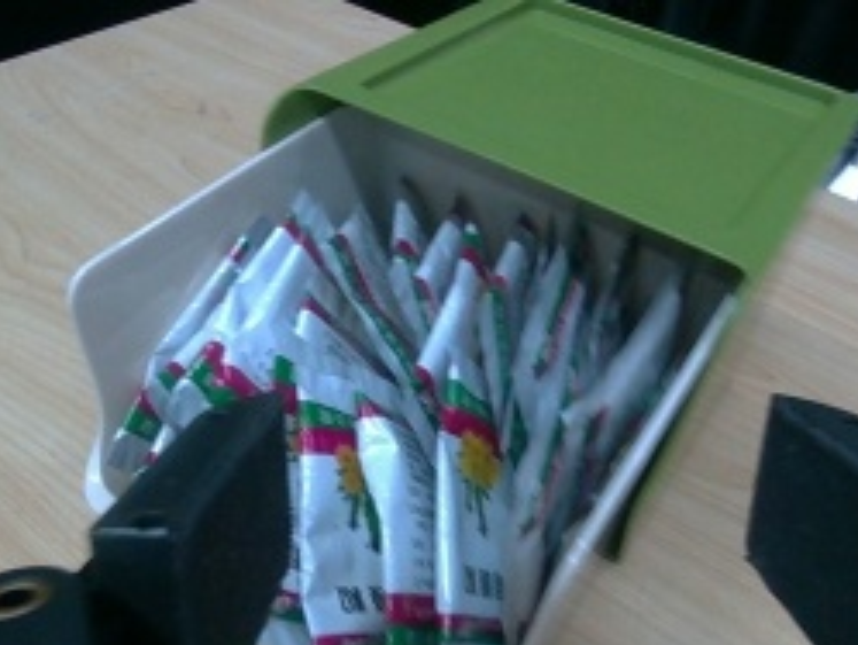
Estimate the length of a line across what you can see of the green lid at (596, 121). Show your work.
True size ~ 14.1 cm
Opposite edges: (363, 57), (818, 183)
Apparent size = sqrt((818 - 363)**2 + (183 - 57)**2) = 472 px
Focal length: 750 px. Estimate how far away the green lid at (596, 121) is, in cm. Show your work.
Depth = focal length * true size / apparent size = 750 * 14.1 / 472 = 22.4 cm
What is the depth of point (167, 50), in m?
0.524
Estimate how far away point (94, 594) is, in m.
0.068
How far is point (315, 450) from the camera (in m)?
0.185
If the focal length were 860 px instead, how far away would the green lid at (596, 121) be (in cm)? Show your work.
Depth = focal length * true size / apparent size = 860 * 14.1 / 472 = 25.7 cm
